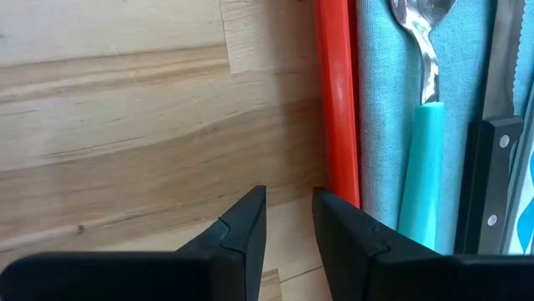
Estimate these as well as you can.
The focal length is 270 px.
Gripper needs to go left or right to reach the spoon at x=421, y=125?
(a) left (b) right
(b)
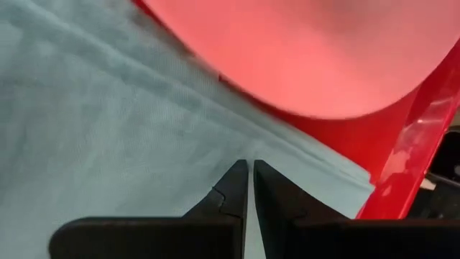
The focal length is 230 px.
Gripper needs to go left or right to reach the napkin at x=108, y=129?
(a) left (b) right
(a)
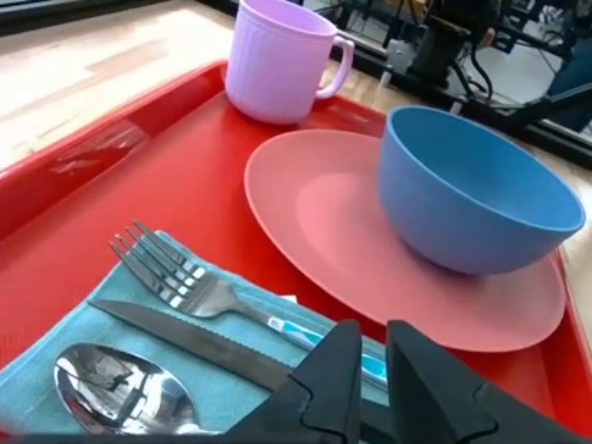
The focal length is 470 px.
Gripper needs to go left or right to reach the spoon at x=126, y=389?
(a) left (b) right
(a)
